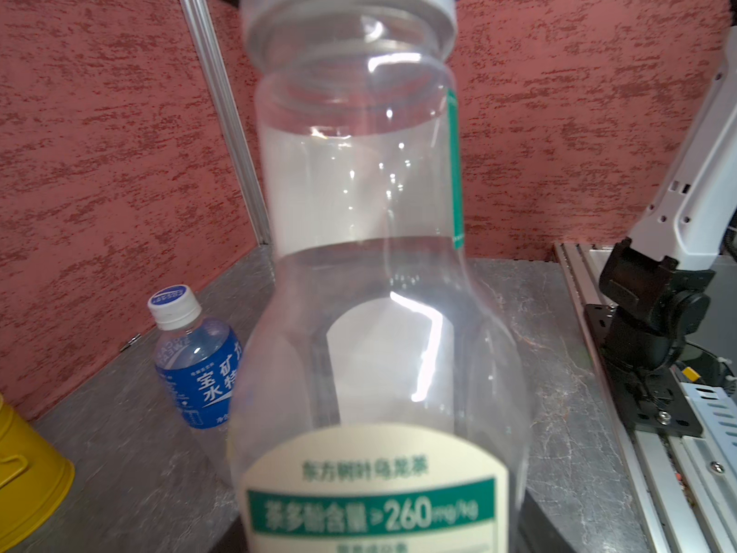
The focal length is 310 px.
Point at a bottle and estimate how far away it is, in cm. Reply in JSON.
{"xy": [198, 350], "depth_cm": 25.1}
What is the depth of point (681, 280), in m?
0.298
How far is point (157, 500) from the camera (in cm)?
32.1
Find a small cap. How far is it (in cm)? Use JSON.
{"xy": [173, 306], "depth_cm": 23.8}
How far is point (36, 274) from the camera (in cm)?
43.2
